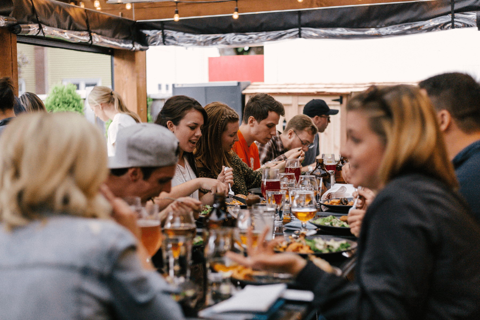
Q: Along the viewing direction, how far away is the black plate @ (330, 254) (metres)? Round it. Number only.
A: 2.1
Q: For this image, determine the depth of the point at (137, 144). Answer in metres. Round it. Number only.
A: 2.1
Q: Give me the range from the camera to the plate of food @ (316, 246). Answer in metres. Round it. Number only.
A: 2.1
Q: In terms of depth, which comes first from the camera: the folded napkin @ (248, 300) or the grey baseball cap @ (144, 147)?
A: folded napkin
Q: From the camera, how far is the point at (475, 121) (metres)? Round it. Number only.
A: 2.2
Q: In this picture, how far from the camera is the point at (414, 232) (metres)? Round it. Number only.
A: 1.6
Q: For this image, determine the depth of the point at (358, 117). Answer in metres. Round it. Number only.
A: 1.7
